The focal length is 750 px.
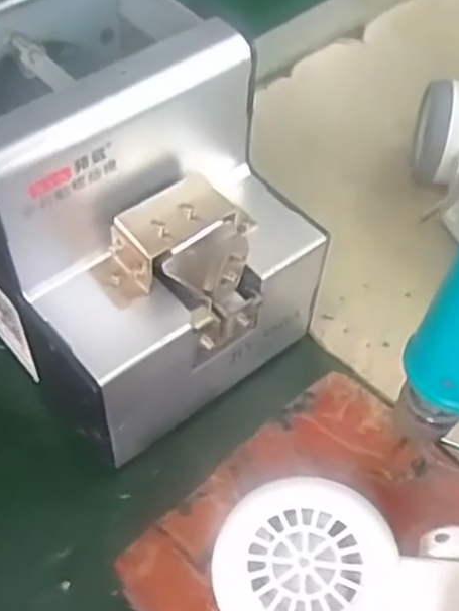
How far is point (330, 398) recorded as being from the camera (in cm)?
32.6

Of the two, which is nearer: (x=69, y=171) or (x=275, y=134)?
(x=69, y=171)

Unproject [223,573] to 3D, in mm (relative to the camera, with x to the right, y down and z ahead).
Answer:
(-2, 83, 231)

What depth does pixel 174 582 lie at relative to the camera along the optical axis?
0.277 m

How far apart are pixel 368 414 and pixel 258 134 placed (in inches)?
8.56

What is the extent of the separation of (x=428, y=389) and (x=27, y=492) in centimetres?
19.2

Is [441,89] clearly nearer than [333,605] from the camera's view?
No

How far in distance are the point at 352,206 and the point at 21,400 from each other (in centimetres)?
22.0

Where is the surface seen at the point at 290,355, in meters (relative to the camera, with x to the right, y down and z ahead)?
(0.031, 0.025, 0.382)

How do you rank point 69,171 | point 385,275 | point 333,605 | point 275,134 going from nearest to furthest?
1. point 333,605
2. point 69,171
3. point 385,275
4. point 275,134

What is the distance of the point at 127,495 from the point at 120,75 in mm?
182

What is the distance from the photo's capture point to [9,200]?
267mm

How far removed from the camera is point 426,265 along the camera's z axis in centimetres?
43.1

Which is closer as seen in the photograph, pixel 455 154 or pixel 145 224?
pixel 145 224

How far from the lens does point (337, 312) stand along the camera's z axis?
1.329ft

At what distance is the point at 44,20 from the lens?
33.2 cm

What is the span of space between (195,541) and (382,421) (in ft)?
0.311

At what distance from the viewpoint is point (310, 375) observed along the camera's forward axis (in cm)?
37.8

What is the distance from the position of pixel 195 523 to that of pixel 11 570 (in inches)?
3.47

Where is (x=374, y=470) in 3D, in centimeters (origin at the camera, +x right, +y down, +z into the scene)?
(5.9, 6.7, 30.5)

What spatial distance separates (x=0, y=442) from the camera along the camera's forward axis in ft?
1.168

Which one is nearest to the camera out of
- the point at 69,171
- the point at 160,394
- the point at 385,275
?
the point at 69,171

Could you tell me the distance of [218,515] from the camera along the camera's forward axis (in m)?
0.293
